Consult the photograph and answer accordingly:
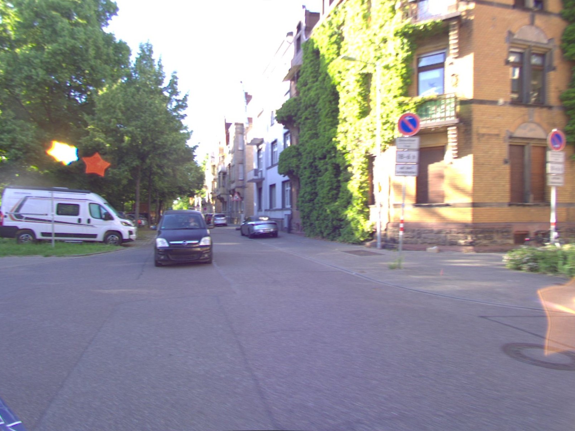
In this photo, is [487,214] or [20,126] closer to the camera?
[487,214]

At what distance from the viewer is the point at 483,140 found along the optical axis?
12.8m

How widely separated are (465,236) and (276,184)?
18396 millimetres

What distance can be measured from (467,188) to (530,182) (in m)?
2.81

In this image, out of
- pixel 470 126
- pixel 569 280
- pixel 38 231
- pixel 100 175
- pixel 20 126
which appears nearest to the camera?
pixel 569 280

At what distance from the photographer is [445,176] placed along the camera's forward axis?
13.0 meters

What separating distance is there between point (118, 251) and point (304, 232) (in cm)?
1124

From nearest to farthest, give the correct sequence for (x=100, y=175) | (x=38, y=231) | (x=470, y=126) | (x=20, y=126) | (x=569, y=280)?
1. (x=569, y=280)
2. (x=470, y=126)
3. (x=38, y=231)
4. (x=20, y=126)
5. (x=100, y=175)

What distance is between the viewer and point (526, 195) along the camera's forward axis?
529 inches

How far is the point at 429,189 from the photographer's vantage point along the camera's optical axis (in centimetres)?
1352

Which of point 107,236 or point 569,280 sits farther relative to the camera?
point 107,236

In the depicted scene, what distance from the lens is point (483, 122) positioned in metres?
12.8

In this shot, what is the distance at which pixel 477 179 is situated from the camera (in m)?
12.7

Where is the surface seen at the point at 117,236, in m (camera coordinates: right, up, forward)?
(-7.79, -0.95, 16.08)

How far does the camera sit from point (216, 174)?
197 feet

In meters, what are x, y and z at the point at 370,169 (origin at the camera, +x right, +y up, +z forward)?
(3.57, 1.92, 15.75)

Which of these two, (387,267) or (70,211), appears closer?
(387,267)

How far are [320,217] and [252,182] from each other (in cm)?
1904

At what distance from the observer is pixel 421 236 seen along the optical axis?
1338 centimetres

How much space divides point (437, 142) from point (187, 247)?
9.61 meters

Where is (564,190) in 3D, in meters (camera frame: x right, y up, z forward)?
(10.22, 0.88, 13.80)

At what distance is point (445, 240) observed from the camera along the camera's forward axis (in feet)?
42.7

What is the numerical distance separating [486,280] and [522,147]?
801 cm
